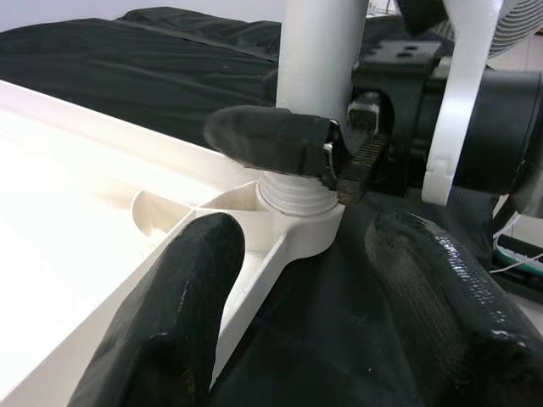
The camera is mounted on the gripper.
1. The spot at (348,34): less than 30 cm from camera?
yes
